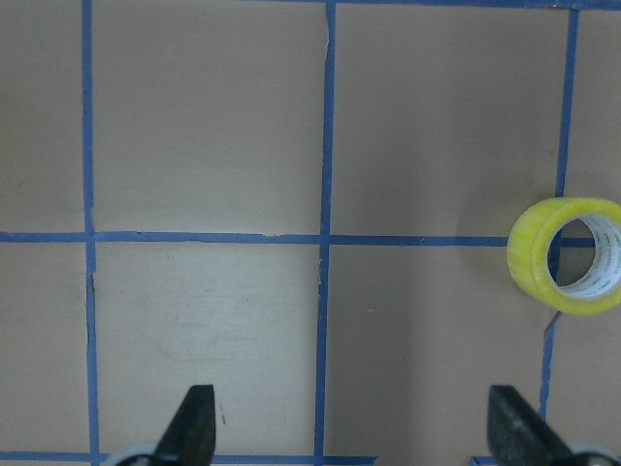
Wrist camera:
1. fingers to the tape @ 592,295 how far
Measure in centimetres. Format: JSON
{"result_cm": 37}
